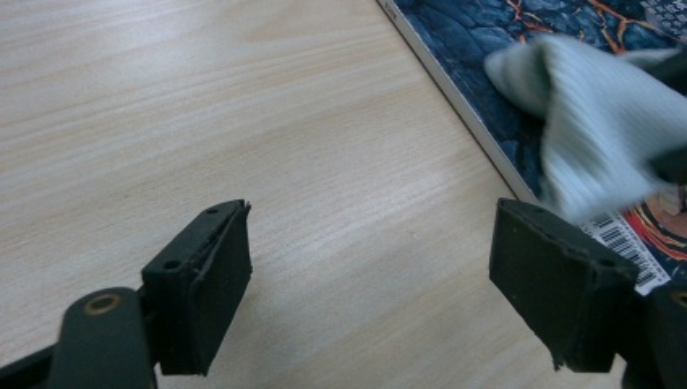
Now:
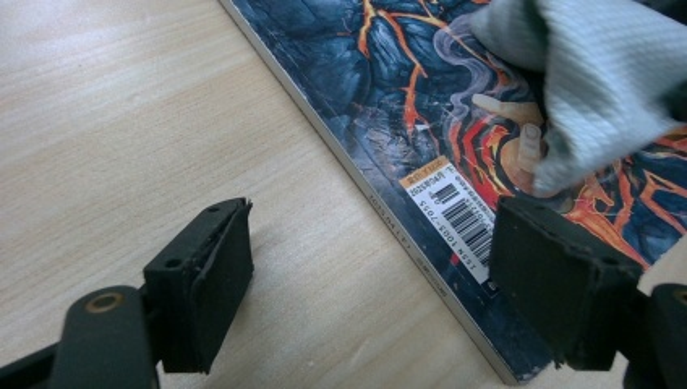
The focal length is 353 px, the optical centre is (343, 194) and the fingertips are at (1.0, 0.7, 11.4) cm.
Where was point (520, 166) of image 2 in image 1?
[663, 207]
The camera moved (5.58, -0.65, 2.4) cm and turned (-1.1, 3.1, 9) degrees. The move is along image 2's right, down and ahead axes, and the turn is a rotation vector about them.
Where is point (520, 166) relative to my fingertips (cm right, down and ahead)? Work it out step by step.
In image 1: (663, 207)
Lens distortion: small
With the camera's turn undone = (663, 207) rotated by (1.1, -3.1, -9) degrees = (628, 153)
Parallax in x = 628 - 520 = 108 px
Pixels from centre = 628 - 343 = 285 px
Depth = (focal length * move right - pixels from centre * move ahead) / parallax = (353 * 5.58 - 285 * 2.4) / 108 = (1969.74 - 684) / 108 = 1285.74 / 108 = 11.9 cm
Right of the camera = (x - centre x) * depth / focal length = (520 - 343) * 11.9 / 353 = 6.0 cm
Down from the camera = (y - centre y) * depth / focal length = (166 - 194) * 11.9 / 353 = -0.9 cm
Offset = (right, down, depth) - fingertips = (6.0, -0.9, 11.9) - (1.0, 0.7, 11.4) = (5.0, -1.6, 0.5) cm
Would closing now pinch that exact spot? no
